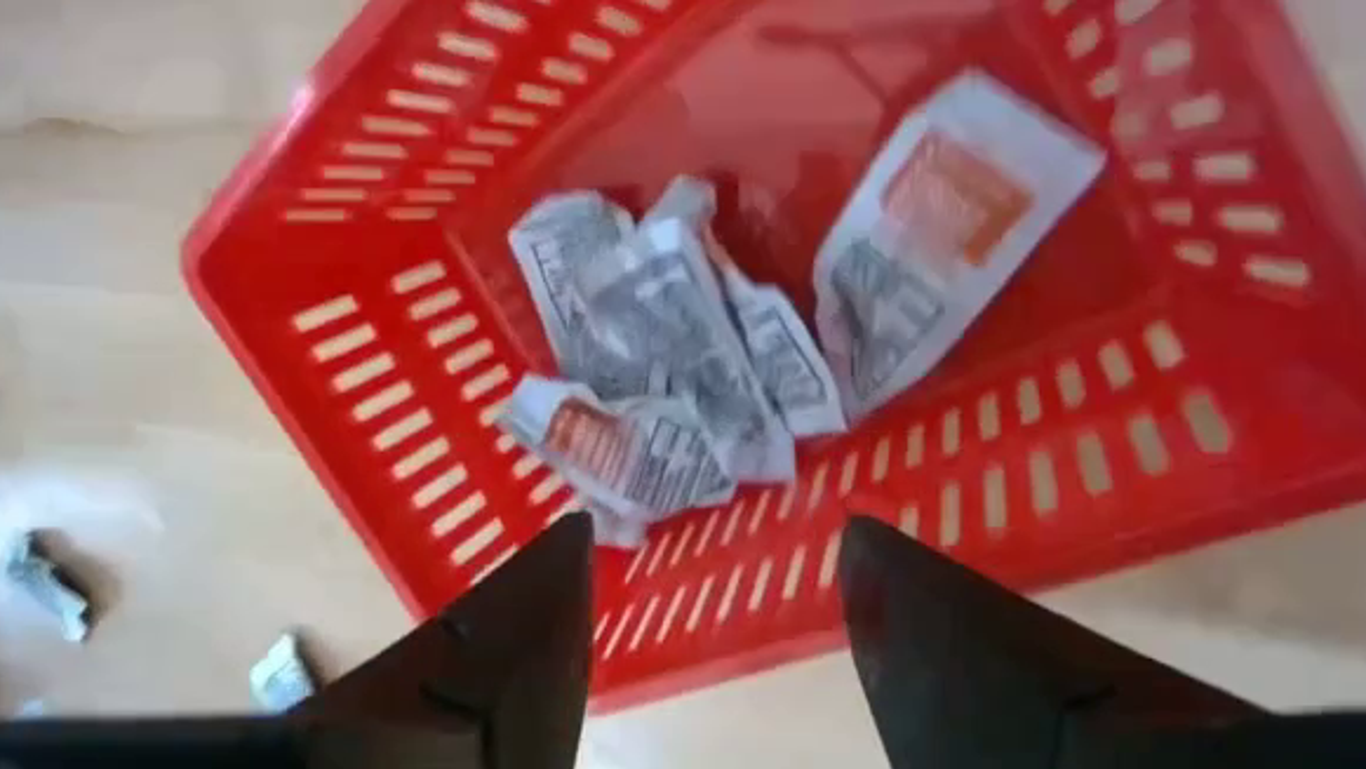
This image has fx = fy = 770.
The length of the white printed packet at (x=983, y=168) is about 0.056 metres.
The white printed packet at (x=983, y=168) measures 0.031 metres across.
